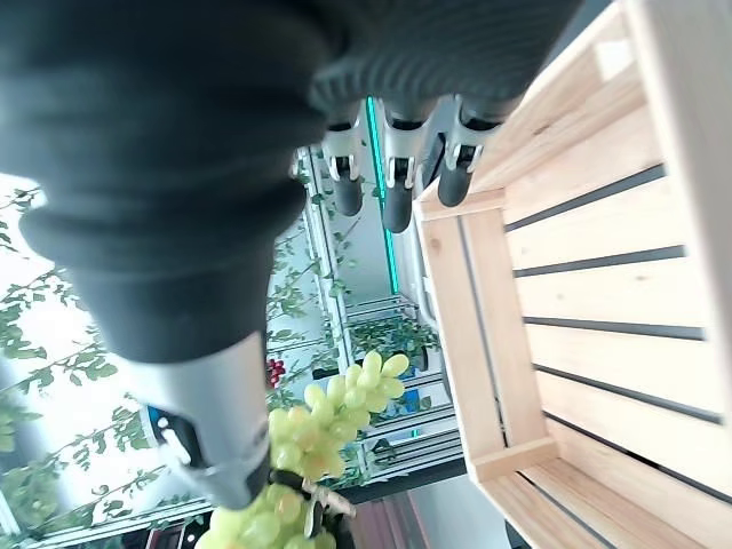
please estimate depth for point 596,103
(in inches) Approx. 10.2 inches.
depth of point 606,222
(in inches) Approx. 12.9 inches.
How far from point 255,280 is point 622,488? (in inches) Approx. 18.7 inches.
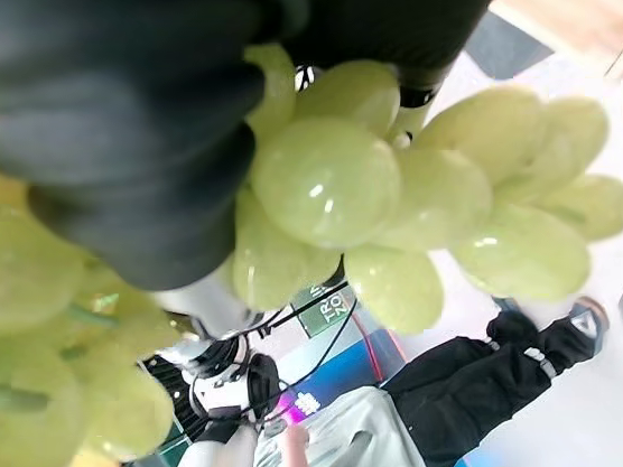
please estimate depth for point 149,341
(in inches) Approx. 3.4 inches.
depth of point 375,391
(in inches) Approx. 44.1 inches.
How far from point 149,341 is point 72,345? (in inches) Approx. 0.7 inches.
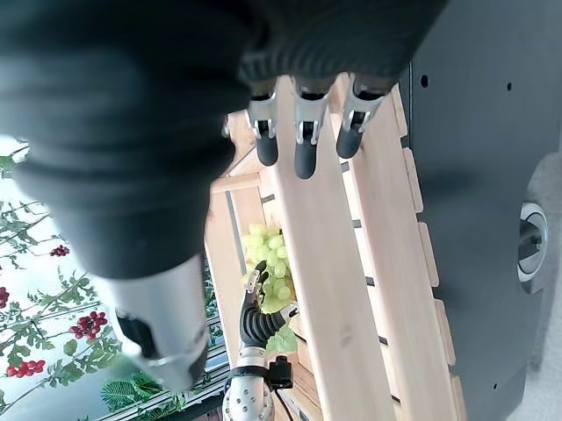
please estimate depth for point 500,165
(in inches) Approx. 13.0 inches.
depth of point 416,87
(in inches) Approx. 9.6 inches.
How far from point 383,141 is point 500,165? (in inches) Approx. 8.6 inches.
